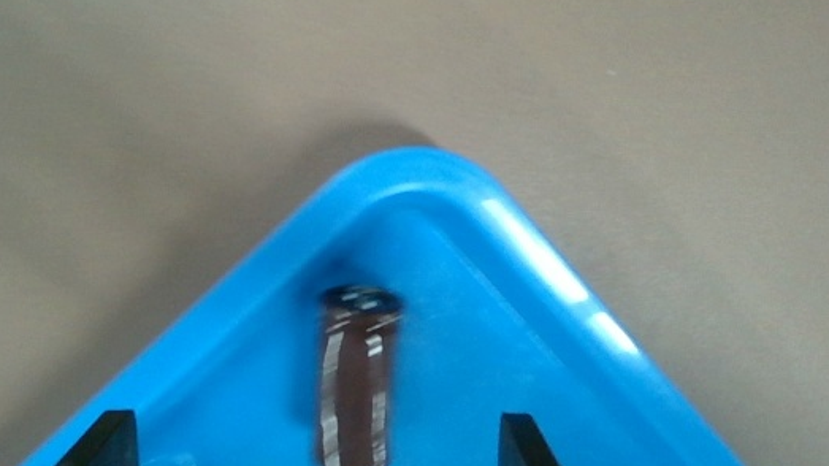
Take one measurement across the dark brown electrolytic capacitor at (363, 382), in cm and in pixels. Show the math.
Actual size ≈ 2.3 cm
Edges: (319, 379), (390, 385)
Apparent size = sqrt((390 - 319)^2 + (385 - 379)^2) = 71 px
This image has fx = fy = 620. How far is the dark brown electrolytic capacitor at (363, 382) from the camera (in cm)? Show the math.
Distance = focal length * actual size / apparent size = 620 * 2.3 / 71 = 20.1 cm
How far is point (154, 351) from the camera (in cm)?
19.3
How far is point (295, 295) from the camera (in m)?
0.22
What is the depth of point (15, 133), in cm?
20.9
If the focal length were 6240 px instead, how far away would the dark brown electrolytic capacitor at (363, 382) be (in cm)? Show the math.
Distance = focal length * actual size / apparent size = 6240 * 2.3 / 71 = 202.1 cm
